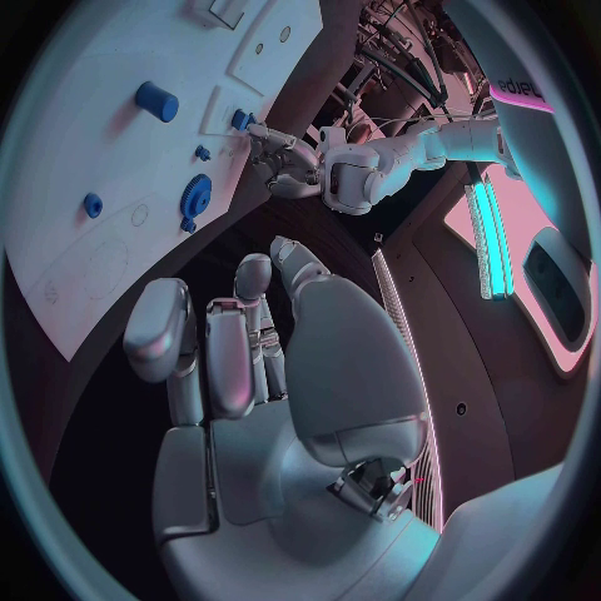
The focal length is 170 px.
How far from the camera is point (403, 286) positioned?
213.6cm

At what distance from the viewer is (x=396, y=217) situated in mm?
2683

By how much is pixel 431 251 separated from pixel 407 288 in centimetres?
58.6

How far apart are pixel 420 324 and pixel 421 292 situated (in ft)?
1.283

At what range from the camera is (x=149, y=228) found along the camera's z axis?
16.0cm

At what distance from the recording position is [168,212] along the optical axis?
0.182 metres

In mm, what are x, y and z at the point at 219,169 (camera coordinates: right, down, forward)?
(-134, -184, 245)

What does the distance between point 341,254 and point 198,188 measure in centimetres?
197.6

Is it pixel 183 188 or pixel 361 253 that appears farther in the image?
pixel 361 253

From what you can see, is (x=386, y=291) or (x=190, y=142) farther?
(x=386, y=291)

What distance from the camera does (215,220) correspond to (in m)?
0.378

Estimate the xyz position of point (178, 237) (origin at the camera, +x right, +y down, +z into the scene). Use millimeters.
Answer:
(-201, -86, 240)

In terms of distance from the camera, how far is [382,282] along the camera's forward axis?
2548 mm

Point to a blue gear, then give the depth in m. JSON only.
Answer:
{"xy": [194, 193], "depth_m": 0.203}

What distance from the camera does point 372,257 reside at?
10.080 ft

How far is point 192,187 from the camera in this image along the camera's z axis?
7.62 inches

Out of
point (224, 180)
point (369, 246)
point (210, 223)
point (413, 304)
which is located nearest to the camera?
point (224, 180)

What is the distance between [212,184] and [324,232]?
1.898 metres
